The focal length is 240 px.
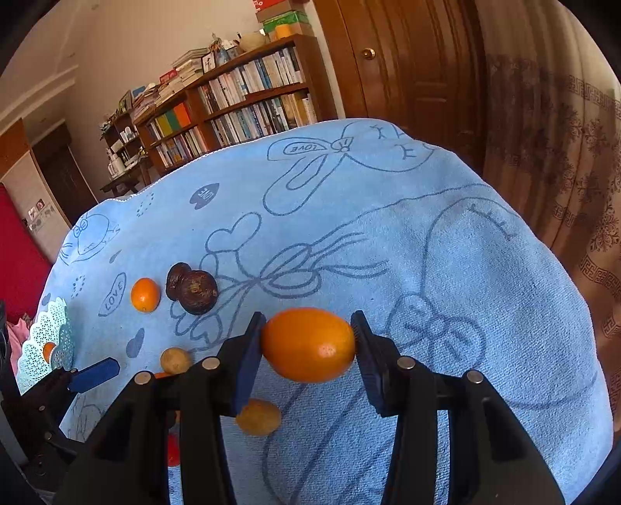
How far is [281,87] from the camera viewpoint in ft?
3.345

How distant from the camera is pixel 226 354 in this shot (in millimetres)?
80

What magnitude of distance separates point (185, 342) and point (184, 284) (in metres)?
0.053

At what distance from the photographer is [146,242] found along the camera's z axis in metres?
0.337

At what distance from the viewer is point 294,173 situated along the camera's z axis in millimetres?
344

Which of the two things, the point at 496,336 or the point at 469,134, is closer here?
the point at 496,336

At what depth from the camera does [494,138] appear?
71.1 centimetres

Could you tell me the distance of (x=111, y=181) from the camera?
75.54 inches

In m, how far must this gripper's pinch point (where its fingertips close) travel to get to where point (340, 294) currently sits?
0.060

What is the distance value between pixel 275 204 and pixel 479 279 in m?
0.241

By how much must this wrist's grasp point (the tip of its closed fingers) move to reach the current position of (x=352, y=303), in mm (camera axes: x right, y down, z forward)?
(32, -1, 46)

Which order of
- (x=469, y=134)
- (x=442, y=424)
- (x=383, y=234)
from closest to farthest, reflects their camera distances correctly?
(x=442, y=424) < (x=383, y=234) < (x=469, y=134)

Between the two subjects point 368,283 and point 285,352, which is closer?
point 285,352

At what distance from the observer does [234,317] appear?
19.4cm

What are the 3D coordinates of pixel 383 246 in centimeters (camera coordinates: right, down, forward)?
(6.7, -0.9, 20.5)

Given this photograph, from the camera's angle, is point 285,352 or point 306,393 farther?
point 306,393

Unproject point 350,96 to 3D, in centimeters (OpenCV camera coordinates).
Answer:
(23.2, -88.6, 109.8)

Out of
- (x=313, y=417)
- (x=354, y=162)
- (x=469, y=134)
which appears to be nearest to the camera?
(x=313, y=417)

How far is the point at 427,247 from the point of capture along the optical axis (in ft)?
0.587

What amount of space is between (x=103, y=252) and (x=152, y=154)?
1843mm

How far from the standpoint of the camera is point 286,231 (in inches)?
10.06

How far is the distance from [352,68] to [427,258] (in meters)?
1.282

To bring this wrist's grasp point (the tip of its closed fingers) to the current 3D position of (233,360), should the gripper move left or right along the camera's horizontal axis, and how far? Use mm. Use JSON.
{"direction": "left", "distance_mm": 28}

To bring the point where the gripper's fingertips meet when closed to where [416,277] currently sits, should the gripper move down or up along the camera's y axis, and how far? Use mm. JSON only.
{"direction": "up", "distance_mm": 20}

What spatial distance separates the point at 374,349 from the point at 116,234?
595 mm

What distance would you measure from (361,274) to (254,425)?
138mm

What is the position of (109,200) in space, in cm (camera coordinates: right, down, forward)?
(-54.2, -15.1, 47.1)
